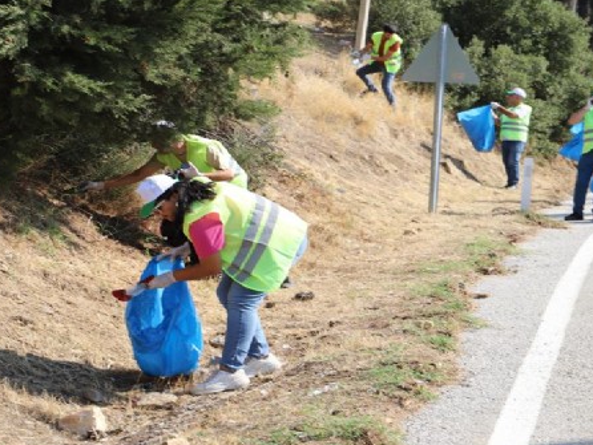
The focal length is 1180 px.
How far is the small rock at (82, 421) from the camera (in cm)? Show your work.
Edges: (58, 428), (105, 415)
Physical size: about 25.6 cm
Apparent size = sqrt((105 - 58)^2 + (428 - 415)^2) = 49 px
Depth = focal length * physical size / apparent size = 1180 * 25.6 / 49 = 616.5 cm
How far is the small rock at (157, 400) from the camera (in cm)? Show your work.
Edges: (137, 400), (178, 400)
Physical size: about 24.0 cm
Apparent size = 178 - 137 = 41 px
Depth = focal length * physical size / apparent size = 1180 * 24.0 / 41 = 690.7 cm
